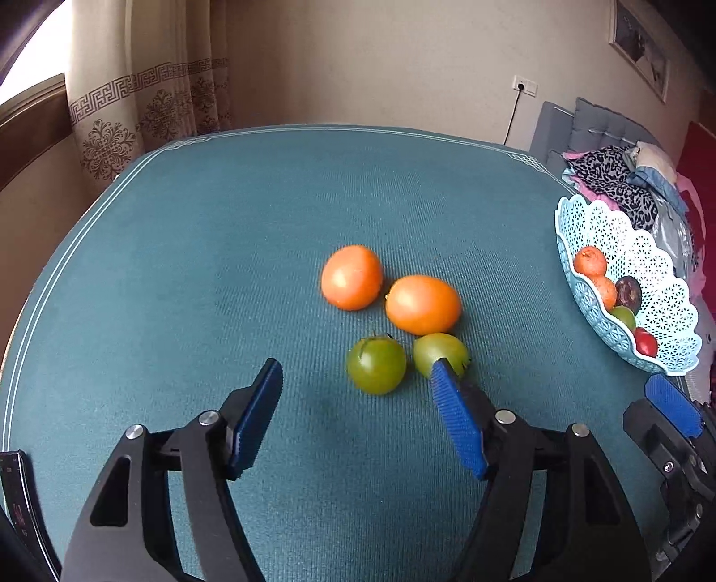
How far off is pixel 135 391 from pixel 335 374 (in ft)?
0.418

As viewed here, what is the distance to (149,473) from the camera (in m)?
0.049

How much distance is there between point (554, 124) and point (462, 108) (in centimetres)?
60.0

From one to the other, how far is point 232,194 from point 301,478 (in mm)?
256

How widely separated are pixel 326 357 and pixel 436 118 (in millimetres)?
1489

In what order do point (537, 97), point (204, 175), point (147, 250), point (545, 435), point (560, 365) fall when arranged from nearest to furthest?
1. point (545, 435)
2. point (560, 365)
3. point (147, 250)
4. point (204, 175)
5. point (537, 97)

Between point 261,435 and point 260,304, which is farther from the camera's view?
point 260,304

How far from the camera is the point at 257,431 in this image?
81 mm

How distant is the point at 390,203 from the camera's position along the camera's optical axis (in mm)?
259

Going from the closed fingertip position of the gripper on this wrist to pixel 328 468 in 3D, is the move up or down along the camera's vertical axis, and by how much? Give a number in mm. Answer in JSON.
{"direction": "down", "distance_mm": 50}

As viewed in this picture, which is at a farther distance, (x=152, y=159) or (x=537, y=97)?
(x=537, y=97)

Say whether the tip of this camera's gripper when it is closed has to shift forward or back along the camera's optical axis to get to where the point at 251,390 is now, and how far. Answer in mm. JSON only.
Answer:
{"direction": "back", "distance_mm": 41}

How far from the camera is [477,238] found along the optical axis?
23.6 cm

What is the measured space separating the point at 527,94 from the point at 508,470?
1.818 meters

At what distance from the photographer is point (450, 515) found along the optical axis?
99mm

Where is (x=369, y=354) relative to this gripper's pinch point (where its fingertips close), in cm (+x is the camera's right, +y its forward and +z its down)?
(0.7, 0.2, -0.5)

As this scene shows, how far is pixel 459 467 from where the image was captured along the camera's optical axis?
11.6 cm

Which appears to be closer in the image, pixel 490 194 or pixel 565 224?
pixel 565 224

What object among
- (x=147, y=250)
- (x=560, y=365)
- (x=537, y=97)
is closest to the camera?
(x=560, y=365)

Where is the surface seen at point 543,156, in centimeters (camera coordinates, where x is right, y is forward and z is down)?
(112.5, 121.0, -81.9)

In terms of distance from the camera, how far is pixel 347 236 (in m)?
0.221

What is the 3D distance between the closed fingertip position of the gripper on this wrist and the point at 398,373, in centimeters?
2.3

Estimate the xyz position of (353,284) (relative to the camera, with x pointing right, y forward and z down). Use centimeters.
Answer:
(-0.1, 15.8, -0.5)

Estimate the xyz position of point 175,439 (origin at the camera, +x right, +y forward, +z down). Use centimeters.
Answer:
(-5.7, 6.5, 4.6)

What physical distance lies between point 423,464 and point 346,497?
0.042 meters

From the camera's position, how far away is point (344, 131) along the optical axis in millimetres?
397

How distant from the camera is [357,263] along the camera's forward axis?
0.524 feet
